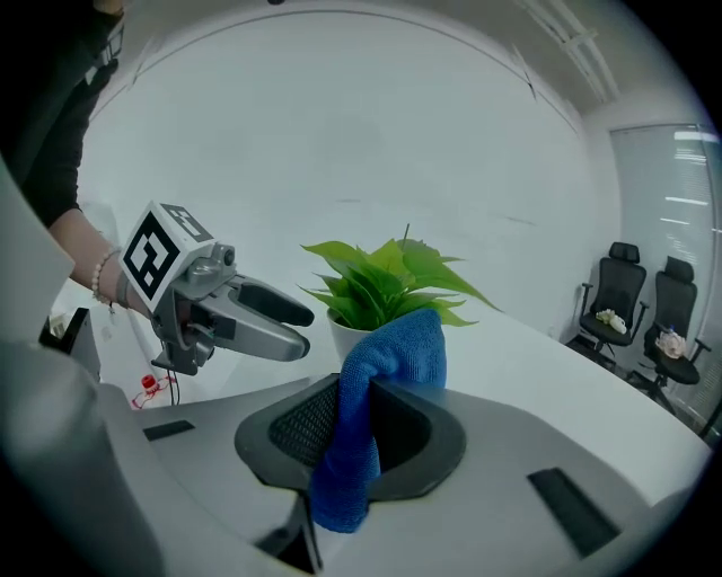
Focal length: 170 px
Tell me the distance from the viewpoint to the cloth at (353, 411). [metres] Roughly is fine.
0.08
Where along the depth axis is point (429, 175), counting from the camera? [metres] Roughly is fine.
0.48
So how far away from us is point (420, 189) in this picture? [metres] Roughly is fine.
0.49
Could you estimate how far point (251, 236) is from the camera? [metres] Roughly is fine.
0.46
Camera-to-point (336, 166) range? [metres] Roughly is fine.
0.44
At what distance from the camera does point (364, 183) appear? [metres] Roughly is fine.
0.47
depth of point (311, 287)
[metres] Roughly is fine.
0.53
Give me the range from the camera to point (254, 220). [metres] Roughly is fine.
0.45
